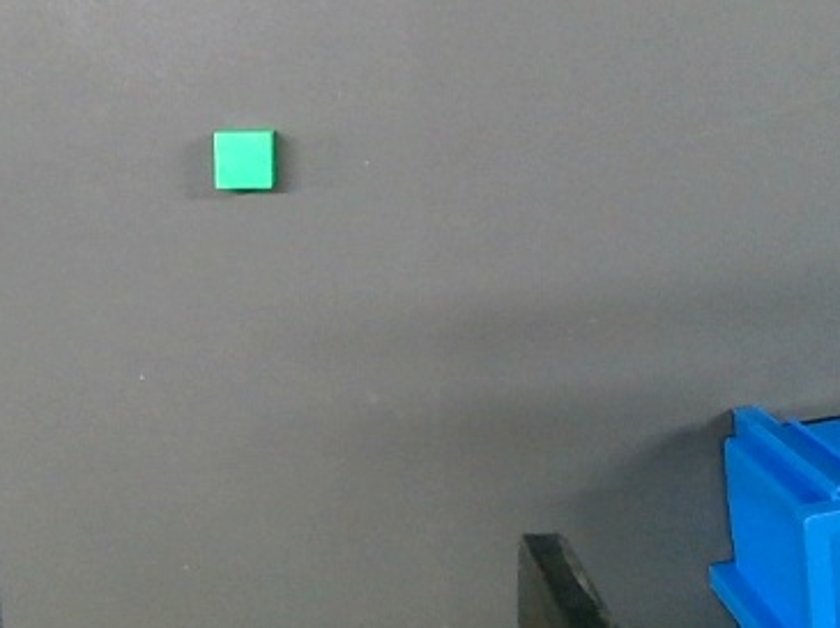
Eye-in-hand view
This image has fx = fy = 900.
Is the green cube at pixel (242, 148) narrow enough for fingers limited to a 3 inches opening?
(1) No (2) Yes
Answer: (2)
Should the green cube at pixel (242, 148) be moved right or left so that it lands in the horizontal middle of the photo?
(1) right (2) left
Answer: (1)
